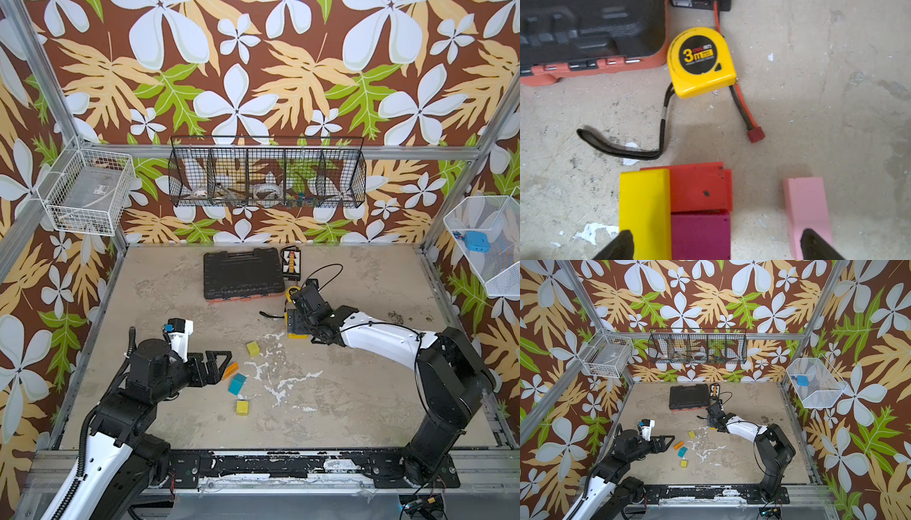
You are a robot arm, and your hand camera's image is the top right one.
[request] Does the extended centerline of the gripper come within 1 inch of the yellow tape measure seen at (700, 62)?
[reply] Nope.
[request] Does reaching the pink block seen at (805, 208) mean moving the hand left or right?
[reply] Hmm, right.
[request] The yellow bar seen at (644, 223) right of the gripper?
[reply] Nope.
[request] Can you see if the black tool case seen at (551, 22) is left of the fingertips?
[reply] Yep.
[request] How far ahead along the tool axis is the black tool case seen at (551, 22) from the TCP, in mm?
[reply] Roughly 101 millimeters.
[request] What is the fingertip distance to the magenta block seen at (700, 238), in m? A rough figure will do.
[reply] About 0.03 meters from the magenta block seen at (700, 238).
